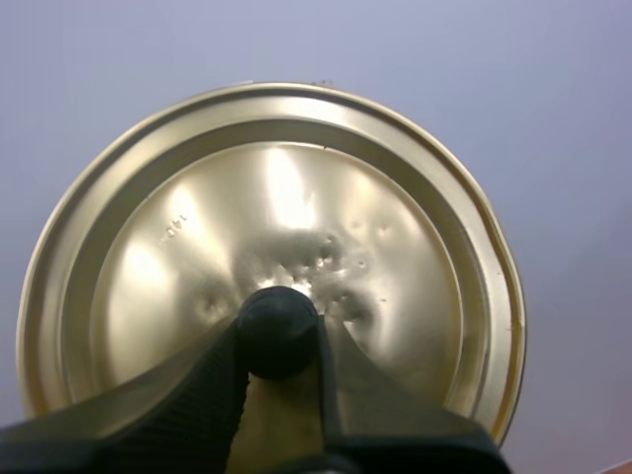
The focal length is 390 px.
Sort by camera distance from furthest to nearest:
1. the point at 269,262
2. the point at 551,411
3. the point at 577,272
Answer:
the point at 551,411 → the point at 577,272 → the point at 269,262

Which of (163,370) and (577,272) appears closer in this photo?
(163,370)

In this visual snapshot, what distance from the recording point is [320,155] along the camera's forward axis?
14.9 cm

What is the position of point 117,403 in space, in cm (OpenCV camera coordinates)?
(-3.8, 3.1, 6.9)

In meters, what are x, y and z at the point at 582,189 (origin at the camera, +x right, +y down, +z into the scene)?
(0.251, -0.046, 0.368)

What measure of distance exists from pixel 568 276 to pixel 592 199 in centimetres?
8.2

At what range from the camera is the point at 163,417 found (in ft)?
0.22

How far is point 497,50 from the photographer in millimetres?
314

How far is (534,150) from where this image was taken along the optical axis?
0.34 metres

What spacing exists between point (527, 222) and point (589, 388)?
0.25 m

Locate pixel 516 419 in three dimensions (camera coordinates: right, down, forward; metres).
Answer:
(0.230, 0.217, 0.450)

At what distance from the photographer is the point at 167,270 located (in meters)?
0.14

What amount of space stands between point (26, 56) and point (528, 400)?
1.911 ft

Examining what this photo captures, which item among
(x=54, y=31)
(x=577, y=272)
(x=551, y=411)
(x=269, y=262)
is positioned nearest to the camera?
(x=269, y=262)

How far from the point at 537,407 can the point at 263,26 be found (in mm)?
496

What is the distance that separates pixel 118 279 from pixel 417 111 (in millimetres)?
259

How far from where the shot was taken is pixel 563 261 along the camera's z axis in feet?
1.28

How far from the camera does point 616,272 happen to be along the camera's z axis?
16.12 inches

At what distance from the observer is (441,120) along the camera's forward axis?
31.9 cm

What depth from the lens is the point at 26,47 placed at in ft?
0.91

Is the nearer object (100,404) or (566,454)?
(100,404)

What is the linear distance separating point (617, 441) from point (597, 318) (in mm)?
208

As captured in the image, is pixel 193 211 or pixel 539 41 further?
pixel 539 41
